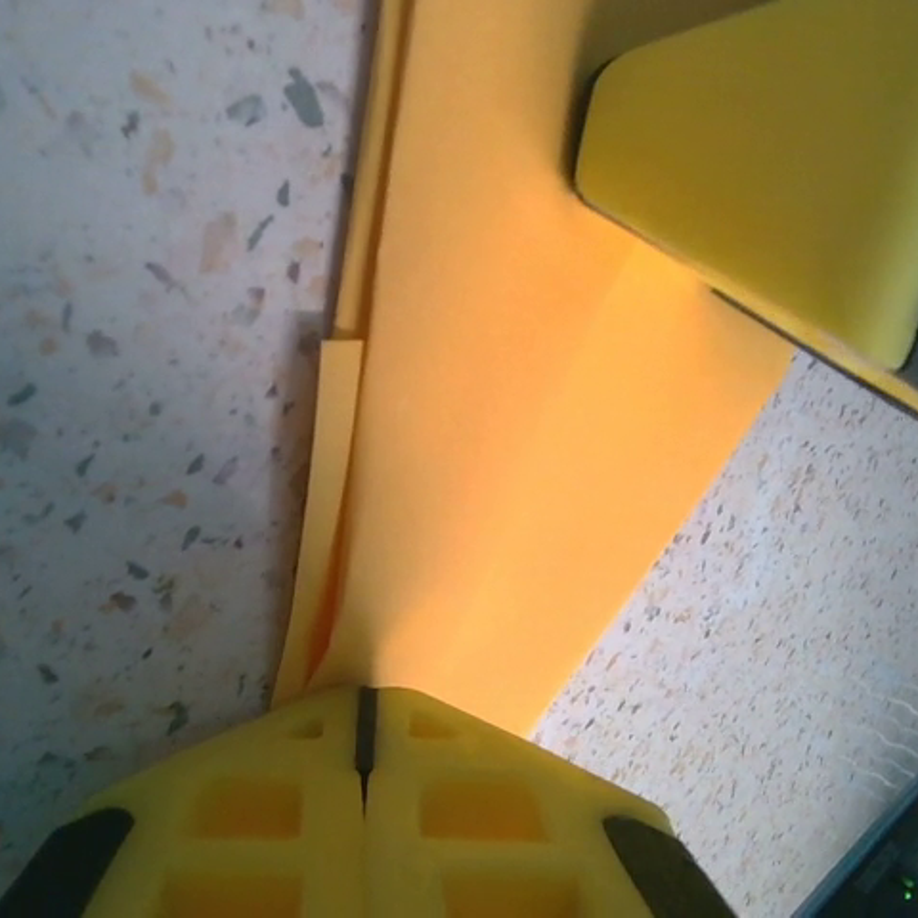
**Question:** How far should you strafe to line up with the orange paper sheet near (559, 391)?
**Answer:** Right 2.5 cm.

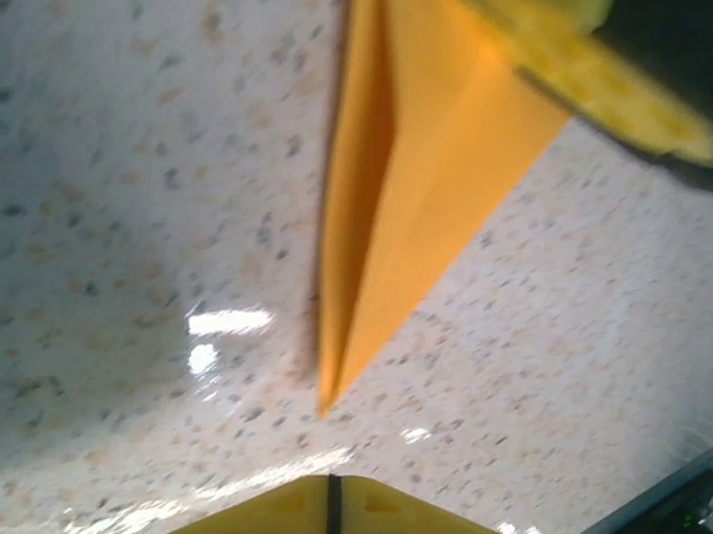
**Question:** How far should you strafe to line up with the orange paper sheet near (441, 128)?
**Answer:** Right 2.3 cm.

